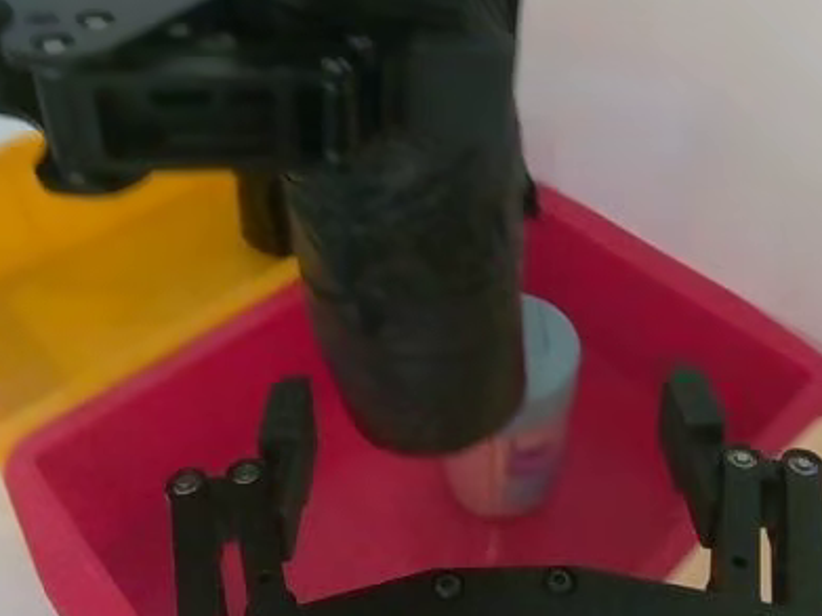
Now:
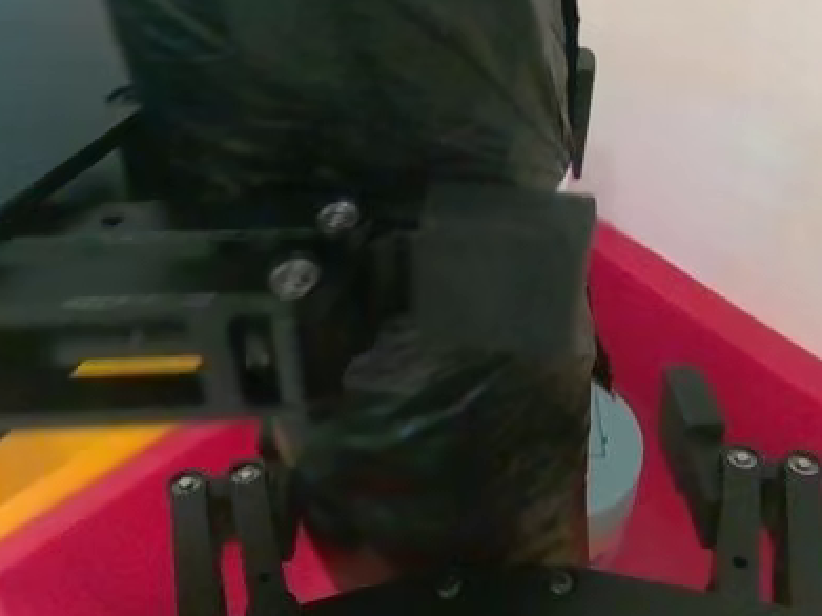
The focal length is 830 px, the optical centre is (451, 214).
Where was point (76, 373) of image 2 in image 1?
[211, 137]
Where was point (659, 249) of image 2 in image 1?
[589, 202]
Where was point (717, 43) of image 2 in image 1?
[630, 21]
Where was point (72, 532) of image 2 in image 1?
[96, 425]
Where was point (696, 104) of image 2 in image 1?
[615, 73]
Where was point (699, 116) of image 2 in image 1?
[617, 83]
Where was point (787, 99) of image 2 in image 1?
[685, 65]
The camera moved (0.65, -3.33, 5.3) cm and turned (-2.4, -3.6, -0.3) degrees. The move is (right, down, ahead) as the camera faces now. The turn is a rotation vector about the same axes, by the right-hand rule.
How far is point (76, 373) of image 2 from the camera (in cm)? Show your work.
Match in image 1: (211, 137)
Lens distortion: small
Without the rotation = (211, 137) rotated by (2.4, 3.6, 0.3) degrees = (266, 102)
Disparity in y = 102 - 373 = -271 px
Pixels from centre = 102 - 214 = -112 px
Depth = (focal length · move down - pixels from centre · move ahead) / disparity = (830 · (-3.33) - (-112) · 5.3) / (-271) = (-2763.9 - (-593.6)) / (-271) = -2170.3 / (-271) = 8.0 cm
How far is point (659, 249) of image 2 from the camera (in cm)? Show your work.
Match in image 1: (589, 202)
Lens distortion: small
Without the rotation = (589, 202) rotated by (2.4, 3.6, 0.3) degrees = (644, 168)
Disparity in y = 168 - 249 = -81 px
Pixels from centre = 168 - 214 = -46 px
Depth = (focal length · move down - pixels from centre · move ahead) / disparity = (830 · (-3.33) - (-46) · 5.3) / (-81) = (-2763.9 - (-243.8)) / (-81) = -2520.1 / (-81) = 31.1 cm
